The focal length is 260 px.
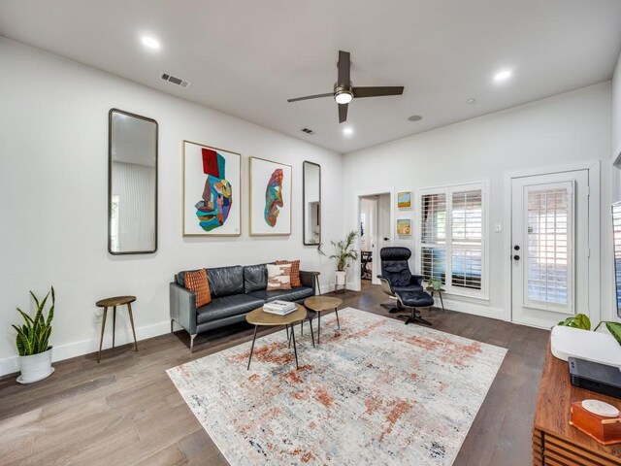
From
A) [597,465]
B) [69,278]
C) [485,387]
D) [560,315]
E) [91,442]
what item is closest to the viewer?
[597,465]

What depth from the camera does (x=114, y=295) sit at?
3127 mm

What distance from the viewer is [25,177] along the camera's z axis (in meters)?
2.63

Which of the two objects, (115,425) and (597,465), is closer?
(597,465)

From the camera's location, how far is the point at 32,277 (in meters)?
2.66

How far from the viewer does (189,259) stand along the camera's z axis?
3.77 m

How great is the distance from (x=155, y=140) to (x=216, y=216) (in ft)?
4.19

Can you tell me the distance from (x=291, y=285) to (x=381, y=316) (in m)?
1.54

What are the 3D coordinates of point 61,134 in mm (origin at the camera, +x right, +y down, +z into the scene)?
(-2681, -1061, 2818)

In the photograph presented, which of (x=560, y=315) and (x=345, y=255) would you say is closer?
(x=560, y=315)

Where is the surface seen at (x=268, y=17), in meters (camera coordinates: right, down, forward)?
(-0.38, -1.91, 2.33)

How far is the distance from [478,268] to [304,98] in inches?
149

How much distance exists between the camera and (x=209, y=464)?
1572 mm

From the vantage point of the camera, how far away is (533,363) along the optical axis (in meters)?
2.72

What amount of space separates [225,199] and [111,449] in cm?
309

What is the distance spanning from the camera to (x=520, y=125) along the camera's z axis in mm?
3887

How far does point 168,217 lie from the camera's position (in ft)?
11.7

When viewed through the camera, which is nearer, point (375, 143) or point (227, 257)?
point (227, 257)

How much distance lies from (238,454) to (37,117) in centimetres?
366

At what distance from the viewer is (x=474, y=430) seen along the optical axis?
1.83 m

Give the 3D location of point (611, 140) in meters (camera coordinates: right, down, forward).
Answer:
(3.64, -1.12, 3.16)

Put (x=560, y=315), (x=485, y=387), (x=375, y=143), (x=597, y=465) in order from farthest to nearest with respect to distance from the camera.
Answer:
(x=375, y=143) → (x=560, y=315) → (x=485, y=387) → (x=597, y=465)

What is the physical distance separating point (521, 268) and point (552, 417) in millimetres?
3598
